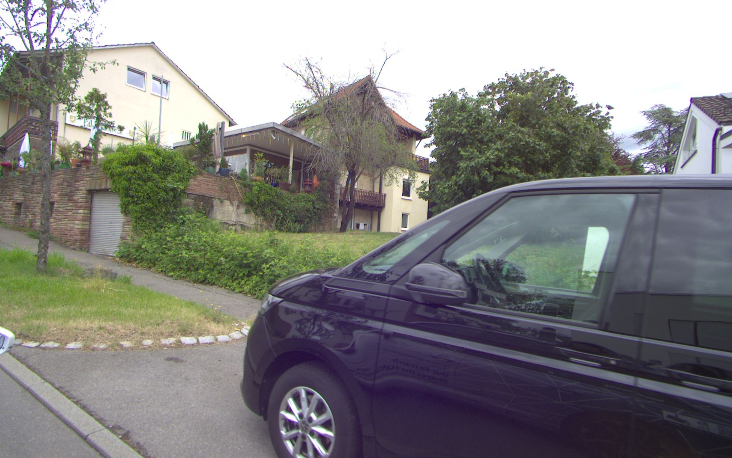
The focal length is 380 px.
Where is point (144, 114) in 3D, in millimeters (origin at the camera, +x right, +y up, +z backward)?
(-14183, 7599, -23899)

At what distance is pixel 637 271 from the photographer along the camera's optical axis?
1520mm

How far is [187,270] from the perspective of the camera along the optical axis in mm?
8994

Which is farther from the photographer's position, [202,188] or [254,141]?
[254,141]

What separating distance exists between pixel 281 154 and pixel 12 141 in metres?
16.9

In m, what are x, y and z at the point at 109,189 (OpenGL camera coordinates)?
(-7.97, 1.47, -11.60)

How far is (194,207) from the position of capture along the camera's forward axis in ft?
39.5

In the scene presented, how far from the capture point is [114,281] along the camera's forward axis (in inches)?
252

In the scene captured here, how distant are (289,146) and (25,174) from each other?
10.8 meters

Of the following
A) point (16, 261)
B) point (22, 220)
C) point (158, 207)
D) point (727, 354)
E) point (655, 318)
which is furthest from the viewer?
point (22, 220)

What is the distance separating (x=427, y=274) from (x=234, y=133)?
633 inches

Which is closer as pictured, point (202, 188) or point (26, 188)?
point (202, 188)

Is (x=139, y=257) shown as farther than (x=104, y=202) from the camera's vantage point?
No

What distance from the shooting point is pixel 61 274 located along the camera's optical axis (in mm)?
6263

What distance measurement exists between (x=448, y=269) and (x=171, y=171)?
11.1 metres

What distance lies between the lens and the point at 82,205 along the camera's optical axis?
1233 centimetres

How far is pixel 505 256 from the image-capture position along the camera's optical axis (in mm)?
3280

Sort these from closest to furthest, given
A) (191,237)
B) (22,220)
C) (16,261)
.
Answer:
(16,261) < (191,237) < (22,220)

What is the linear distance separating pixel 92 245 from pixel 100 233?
58 cm

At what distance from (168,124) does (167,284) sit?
21181 millimetres

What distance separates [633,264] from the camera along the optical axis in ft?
4.87

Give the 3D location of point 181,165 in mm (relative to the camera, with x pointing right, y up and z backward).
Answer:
(-5584, 2131, -11300)

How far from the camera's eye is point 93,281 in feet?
20.2
